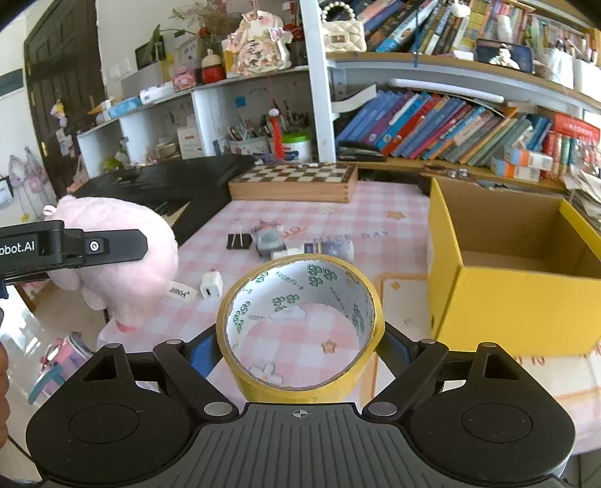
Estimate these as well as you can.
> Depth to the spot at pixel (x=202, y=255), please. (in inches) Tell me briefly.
About 18.8 inches from the camera.
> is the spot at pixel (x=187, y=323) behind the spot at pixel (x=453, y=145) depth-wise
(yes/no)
No.
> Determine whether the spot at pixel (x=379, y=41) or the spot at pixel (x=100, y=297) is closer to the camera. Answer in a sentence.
The spot at pixel (x=100, y=297) is nearer.
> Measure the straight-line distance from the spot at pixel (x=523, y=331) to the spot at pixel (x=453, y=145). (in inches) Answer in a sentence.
My estimate is 23.9 inches.
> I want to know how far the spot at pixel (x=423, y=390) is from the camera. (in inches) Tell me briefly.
Maybe 2.5 inches.
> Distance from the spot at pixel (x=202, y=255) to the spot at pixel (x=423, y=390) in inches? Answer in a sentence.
My estimate is 18.4 inches.
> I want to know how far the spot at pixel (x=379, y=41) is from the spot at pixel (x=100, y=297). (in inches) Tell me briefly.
Just about 29.7 inches.
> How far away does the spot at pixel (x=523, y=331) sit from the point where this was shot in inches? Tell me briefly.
8.5 inches or so.
